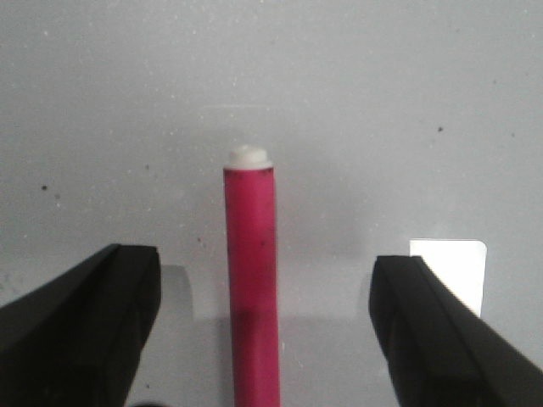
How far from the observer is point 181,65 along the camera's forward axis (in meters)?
0.14

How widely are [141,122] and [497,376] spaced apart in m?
0.12

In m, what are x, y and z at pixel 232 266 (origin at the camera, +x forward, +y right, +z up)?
(0.136, -0.013, -0.027)

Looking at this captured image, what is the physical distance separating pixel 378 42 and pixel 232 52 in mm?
48

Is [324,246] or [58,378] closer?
[58,378]

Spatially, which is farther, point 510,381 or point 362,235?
point 362,235

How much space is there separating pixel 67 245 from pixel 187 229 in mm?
41

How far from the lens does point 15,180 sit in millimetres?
142

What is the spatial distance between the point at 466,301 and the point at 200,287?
0.09m

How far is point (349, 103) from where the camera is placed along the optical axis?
140mm

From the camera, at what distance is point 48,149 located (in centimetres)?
14.1

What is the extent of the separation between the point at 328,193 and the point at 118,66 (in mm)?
82

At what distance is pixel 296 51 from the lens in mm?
138

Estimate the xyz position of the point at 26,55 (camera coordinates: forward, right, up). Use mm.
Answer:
(137, -80, 42)

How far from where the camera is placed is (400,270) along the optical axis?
0.10m

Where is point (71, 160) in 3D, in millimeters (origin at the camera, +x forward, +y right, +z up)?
(141, -68, 8)

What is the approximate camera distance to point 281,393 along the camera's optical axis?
15.3 cm

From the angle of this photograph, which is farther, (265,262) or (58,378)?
(265,262)

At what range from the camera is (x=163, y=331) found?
14.9 centimetres

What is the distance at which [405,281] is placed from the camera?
97 millimetres

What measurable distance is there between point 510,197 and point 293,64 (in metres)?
0.09
